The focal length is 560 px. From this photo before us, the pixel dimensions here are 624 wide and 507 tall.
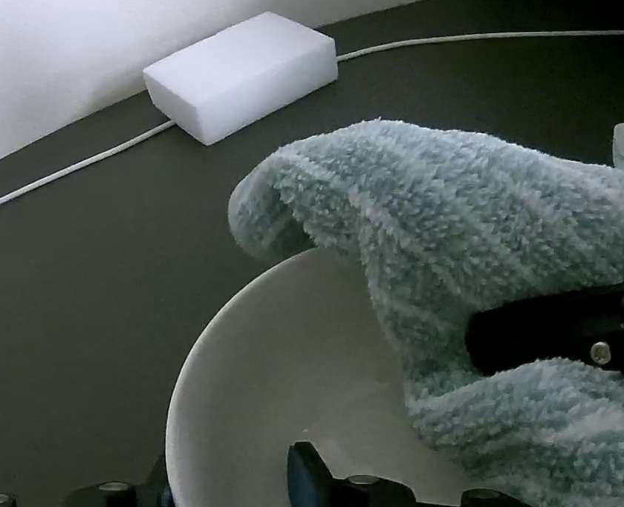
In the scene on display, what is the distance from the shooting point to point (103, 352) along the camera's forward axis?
0.218 metres

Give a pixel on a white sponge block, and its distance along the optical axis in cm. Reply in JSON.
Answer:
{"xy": [241, 76], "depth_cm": 30.4}

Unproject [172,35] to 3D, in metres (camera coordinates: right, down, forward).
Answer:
(-0.099, -0.164, 0.382)

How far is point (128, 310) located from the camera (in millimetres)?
232

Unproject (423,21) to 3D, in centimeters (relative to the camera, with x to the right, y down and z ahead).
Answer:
(8.9, -17.7, 39.4)

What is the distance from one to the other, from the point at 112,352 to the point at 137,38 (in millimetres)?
258

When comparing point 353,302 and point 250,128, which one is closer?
point 353,302

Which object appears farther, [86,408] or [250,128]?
[250,128]

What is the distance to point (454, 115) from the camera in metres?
0.301

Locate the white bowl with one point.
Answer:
(237, 402)

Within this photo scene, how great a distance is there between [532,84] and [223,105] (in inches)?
7.42

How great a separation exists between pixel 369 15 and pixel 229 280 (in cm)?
28.3

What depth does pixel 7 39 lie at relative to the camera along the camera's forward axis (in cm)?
33.5

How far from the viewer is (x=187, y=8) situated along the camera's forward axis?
1.226 ft

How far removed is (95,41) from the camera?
363 millimetres

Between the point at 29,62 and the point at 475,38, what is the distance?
322 millimetres

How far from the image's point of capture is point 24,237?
0.923 ft

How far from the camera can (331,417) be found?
16.0 centimetres
